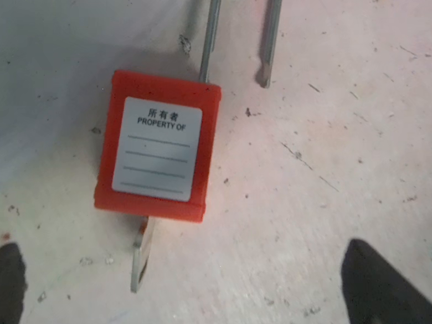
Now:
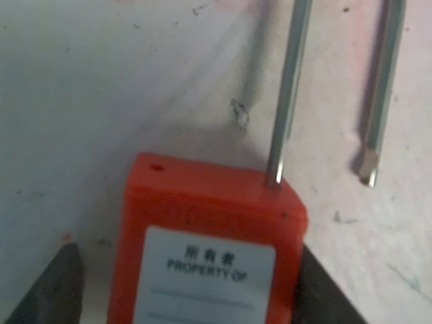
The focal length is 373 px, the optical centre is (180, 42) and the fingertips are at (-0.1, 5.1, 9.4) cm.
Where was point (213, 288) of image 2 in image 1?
[165, 134]
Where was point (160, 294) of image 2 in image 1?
[133, 138]
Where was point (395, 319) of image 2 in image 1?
[287, 179]
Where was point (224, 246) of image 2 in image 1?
[171, 109]
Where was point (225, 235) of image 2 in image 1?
[172, 101]
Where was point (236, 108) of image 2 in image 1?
[183, 40]
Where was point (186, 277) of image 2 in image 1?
[149, 128]
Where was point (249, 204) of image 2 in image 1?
[187, 83]
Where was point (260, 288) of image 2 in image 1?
[193, 134]
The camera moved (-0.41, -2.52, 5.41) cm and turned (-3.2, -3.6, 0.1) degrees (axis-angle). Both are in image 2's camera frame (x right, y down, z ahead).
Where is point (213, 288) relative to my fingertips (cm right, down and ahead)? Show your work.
In image 1: (165, 134)
Lens distortion: small
Without the rotation = (165, 134) rotated by (3.2, 3.6, -0.1) degrees = (189, 112)
Shift in y = 112 - 288 = -176 px
Pixels from centre = 112 - 42 = 70 px
Depth = (focal length * move down - pixels from centre * move ahead) / shift = (373 * (-2.52) - 70 * 5.41) / (-176) = (-939.96 - 378.7) / (-176) = -1318.66 / (-176) = 7.5 cm
Right of the camera ~ 0.7 cm
Down from the camera ~ 4.6 cm
From the fingertips = (right, down, depth) - fingertips = (0.7, 4.6, 7.5) - (-0.1, 5.1, 9.4) = (0.8, -0.5, -1.9) cm
Is that point where the fingertips would close? maybe
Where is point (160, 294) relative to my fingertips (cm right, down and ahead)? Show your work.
In image 1: (133, 138)
Lens distortion: small
Without the rotation = (133, 138) rotated by (3.2, 3.6, -0.1) degrees = (157, 116)
Shift in y = 116 - 294 = -178 px
Pixels from centre = 116 - 42 = 74 px
Depth = (focal length * move down - pixels from centre * move ahead) / shift = (373 * (-2.52) - 74 * 5.41) / (-178) = (-939.96 - 400.34) / (-178) = -1340.3 / (-178) = 7.5 cm
Right of the camera ~ -0.4 cm
Down from the camera ~ 4.7 cm
From the fingertips = (right, down, depth) - fingertips = (-0.4, 4.7, 7.5) - (-0.1, 5.1, 9.4) = (-0.3, -0.4, -1.9) cm
Is that point where the fingertips would close? maybe
